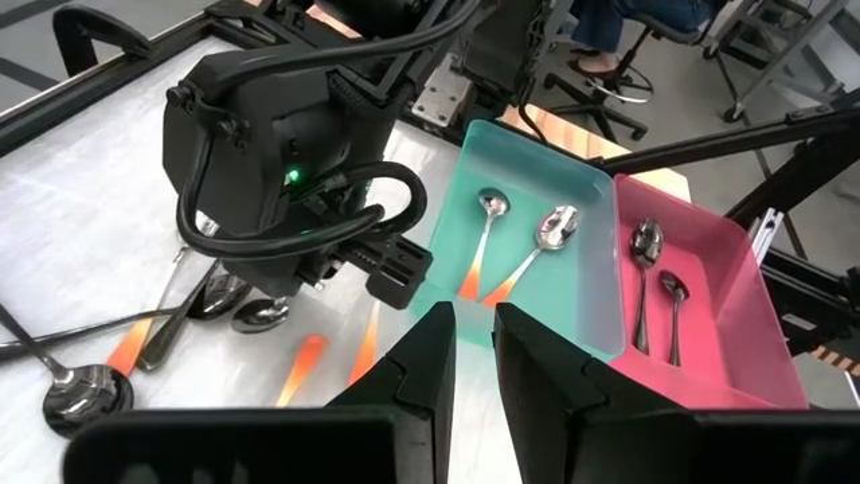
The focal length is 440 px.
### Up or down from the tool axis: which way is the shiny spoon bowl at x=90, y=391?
down

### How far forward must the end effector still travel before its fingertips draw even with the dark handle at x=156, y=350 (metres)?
about 0.165 metres

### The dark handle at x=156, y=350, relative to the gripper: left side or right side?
left

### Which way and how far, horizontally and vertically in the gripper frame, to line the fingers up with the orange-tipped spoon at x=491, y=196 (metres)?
right 0.054 metres, down 0.063 metres

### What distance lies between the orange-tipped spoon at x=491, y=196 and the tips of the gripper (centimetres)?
about 40.5 centimetres

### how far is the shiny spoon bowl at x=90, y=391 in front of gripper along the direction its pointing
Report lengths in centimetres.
about 13.2 centimetres

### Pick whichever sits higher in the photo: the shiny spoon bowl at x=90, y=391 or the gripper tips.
the gripper tips

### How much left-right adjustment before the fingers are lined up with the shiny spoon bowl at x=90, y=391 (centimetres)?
left 23.3 centimetres

